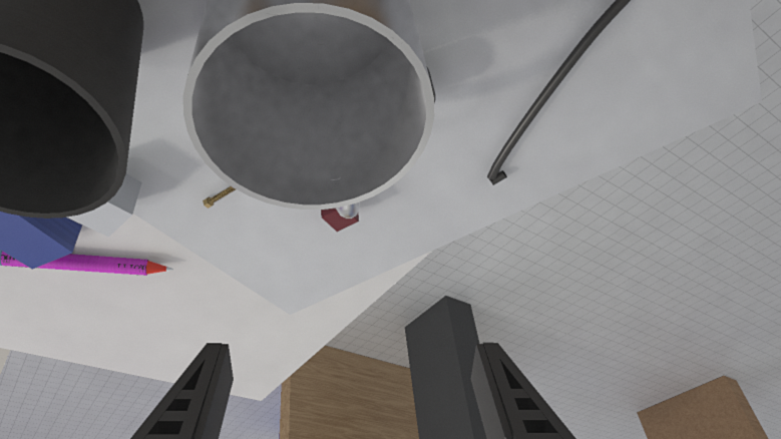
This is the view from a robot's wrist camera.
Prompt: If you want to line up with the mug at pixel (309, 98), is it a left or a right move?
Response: left

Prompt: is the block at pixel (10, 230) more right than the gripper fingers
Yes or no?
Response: no

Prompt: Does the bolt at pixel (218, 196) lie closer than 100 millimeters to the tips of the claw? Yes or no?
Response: no

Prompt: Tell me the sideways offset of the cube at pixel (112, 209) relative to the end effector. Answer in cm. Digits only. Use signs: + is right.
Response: -14.1

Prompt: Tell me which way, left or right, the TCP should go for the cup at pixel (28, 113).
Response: left

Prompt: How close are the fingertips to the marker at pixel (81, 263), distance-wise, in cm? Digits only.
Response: 31.6

